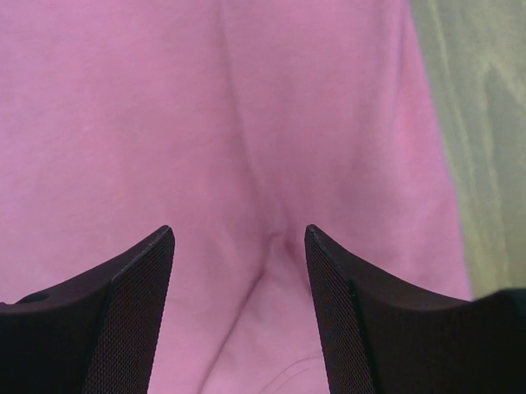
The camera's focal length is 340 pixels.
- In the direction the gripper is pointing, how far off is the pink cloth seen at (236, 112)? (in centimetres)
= 6.2
